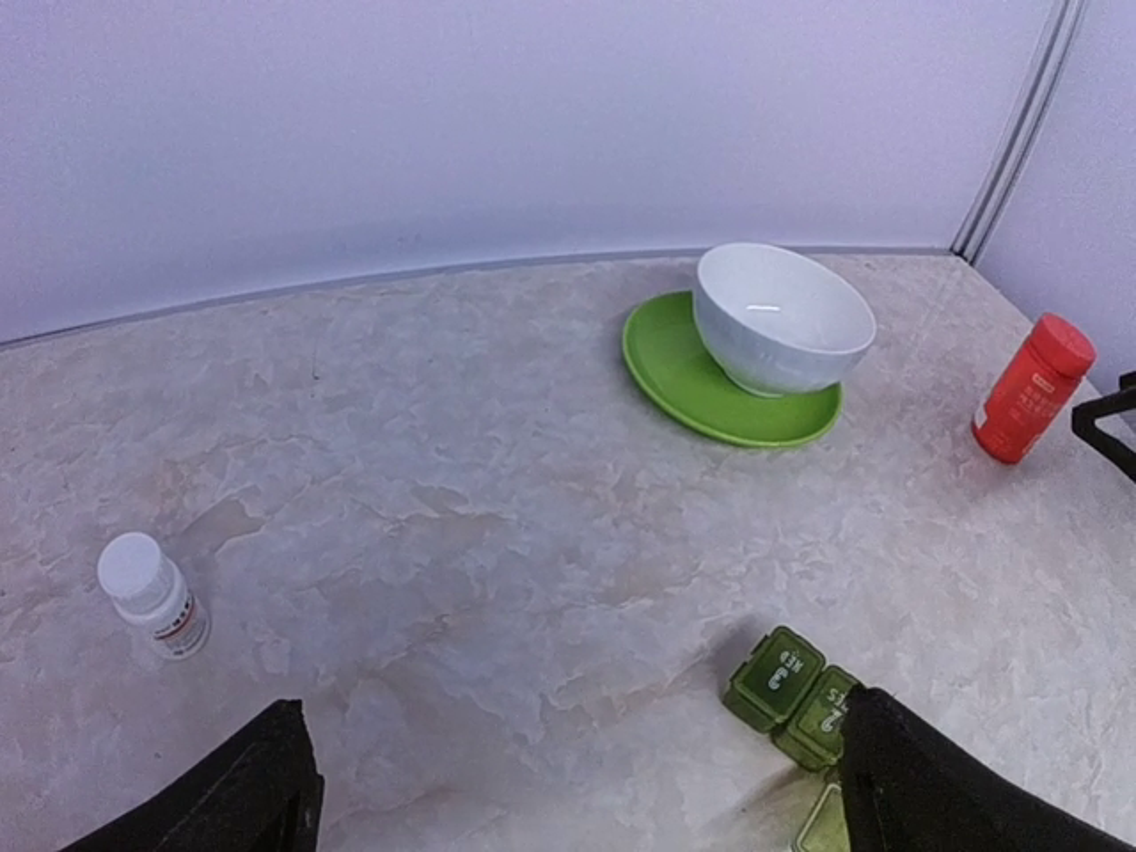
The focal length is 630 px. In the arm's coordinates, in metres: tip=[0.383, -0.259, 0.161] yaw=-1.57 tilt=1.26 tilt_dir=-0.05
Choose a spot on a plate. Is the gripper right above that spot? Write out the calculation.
Plate: at (668, 359)
Where the gripper would land: (512, 848)
Error right in the image ≈ 0.084 m
Error up in the image ≈ 0.280 m
Image right, in the arm's axes = (cos(yaw), sin(yaw)) = (cos(-1.57), sin(-1.57)) = (0.001, -1.000)
Image up, in the arm's axes = (-sin(yaw), cos(yaw)) = (1.000, 0.001)
Move = error right × image right + error up × image up = 0.084 × (0.001, -1.000) + 0.280 × (1.000, 0.001) = (0.280, -0.084) m
Goal = tip + move = (0.383, -0.259) + (0.280, -0.084) = (0.663, -0.343) m
Length of the move = √(0.280² + (-0.084)²) = 0.292 m
Lined up (within 0.02 m)? 0.292 ≥ 0.02, so no
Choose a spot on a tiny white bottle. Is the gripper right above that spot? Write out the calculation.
Tiny white bottle: at (148, 590)
Where the gripper would land: (512, 848)
Error right in the image ≈ -0.145 m
Error up in the image ≈ 0.064 m
Image right, in the arm's axes = (cos(yaw), sin(yaw)) = (cos(-1.57), sin(-1.57)) = (0.001, -1.000)
Image up, in the arm's axes = (-sin(yaw), cos(yaw)) = (1.000, 0.001)
Move = error right × image right + error up × image up = -0.145 × (0.001, -1.000) + 0.064 × (1.000, 0.001) = (0.064, 0.145) m
Goal = tip + move = (0.383, -0.259) + (0.064, 0.145) = (0.447, -0.114) m
Length of the move = √(0.064² + 0.145²) = 0.158 m
Lined up (within 0.02 m)? 0.158 ≥ 0.02, so no
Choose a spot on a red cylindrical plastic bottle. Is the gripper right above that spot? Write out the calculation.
Red cylindrical plastic bottle: at (1055, 355)
Where the gripper would land: (512, 848)
Error right in the image ≈ 0.335 m
Error up in the image ≈ 0.235 m
Image right, in the arm's axes = (cos(yaw), sin(yaw)) = (cos(-1.57), sin(-1.57)) = (0.001, -1.000)
Image up, in the arm's axes = (-sin(yaw), cos(yaw)) = (1.000, 0.001)
Move = error right × image right + error up × image up = 0.335 × (0.001, -1.000) + 0.235 × (1.000, 0.001) = (0.235, -0.335) m
Goal = tip + move = (0.383, -0.259) + (0.235, -0.335) = (0.618, -0.594) m
Length of the move = √(0.235² + (-0.335)²) = 0.409 m
Lined up (within 0.02 m)? 0.409 ≥ 0.02, so no
